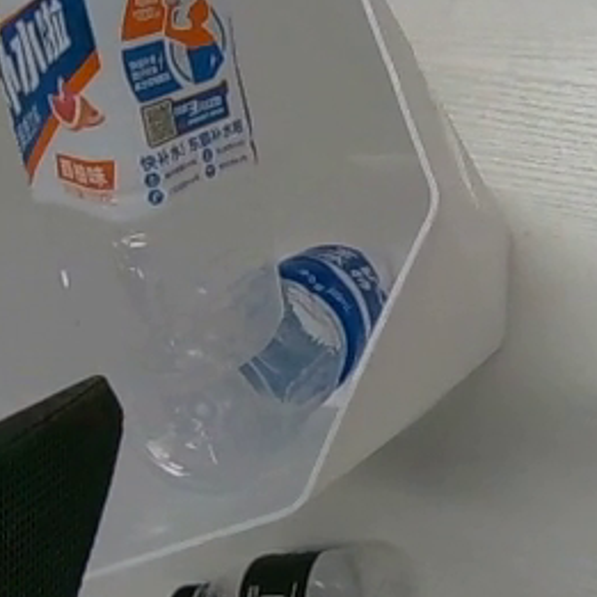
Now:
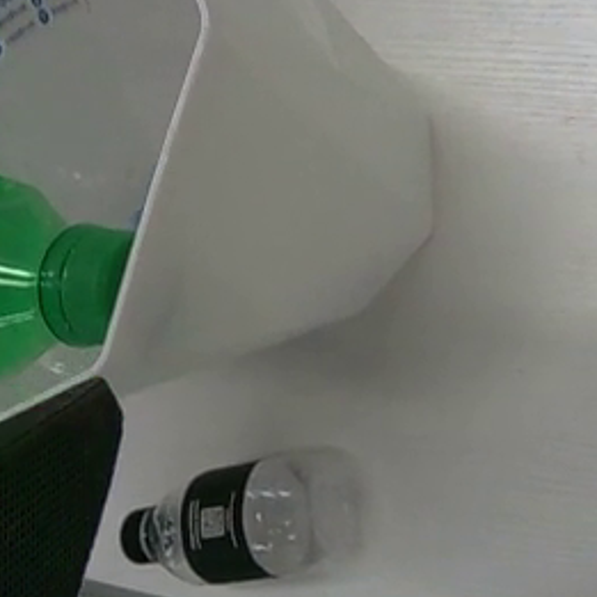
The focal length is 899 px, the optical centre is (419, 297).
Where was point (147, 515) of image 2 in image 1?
[199, 593]
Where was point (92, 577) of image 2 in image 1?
out of view
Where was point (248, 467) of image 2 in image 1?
[309, 557]
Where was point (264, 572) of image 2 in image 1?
out of view
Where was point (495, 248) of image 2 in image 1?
[564, 364]
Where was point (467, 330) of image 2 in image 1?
[531, 440]
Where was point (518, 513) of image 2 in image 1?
out of view
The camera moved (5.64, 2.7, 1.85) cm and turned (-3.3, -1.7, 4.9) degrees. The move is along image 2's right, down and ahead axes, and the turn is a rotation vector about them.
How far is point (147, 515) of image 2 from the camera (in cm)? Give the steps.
Same point in image 1: (199, 593)
Lens distortion: small
Without the rotation = (199, 593) rotated by (3.3, 1.7, -4.9) degrees = (254, 551)
Parallax in x = 254 - 147 = 107 px
Pixels from centre = 254 - 419 = -165 px
Depth = (focal length · move right - pixels from centre · move ahead) / parallax = (899 · 5.64 - (-165) · 1.85) / 107 = (5070.36 - (-305.25)) / 107 = 5375.61 / 107 = 50.2 cm
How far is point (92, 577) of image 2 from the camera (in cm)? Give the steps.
Same point in image 1: out of view, so can't triangulate
Depth by eye ≈ 56.2 cm
